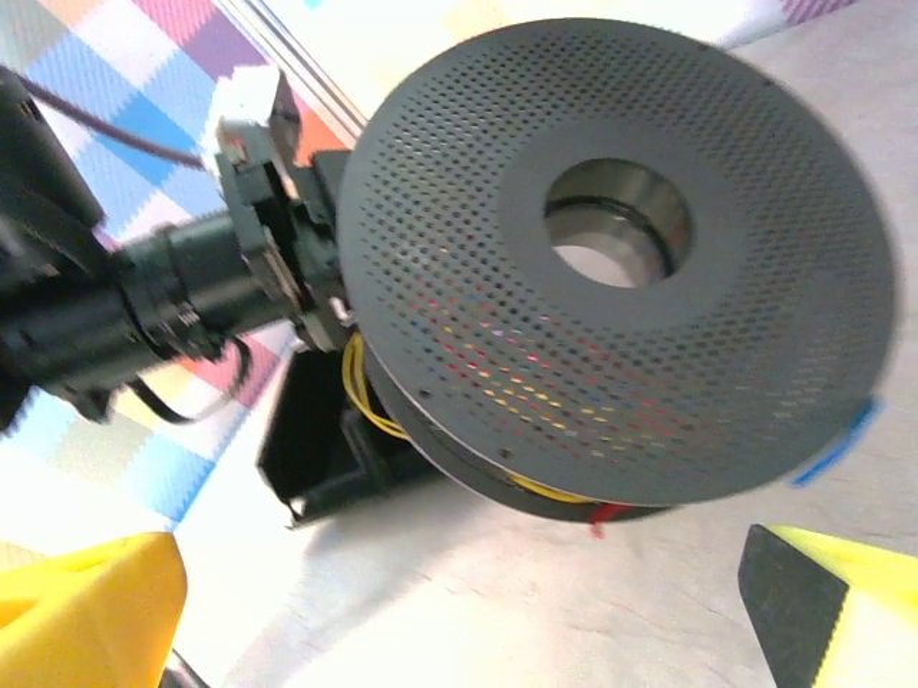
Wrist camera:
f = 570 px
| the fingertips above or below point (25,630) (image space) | above |
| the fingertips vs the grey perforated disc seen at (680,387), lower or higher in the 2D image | lower |
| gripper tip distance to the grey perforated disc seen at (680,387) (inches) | 4.2 |
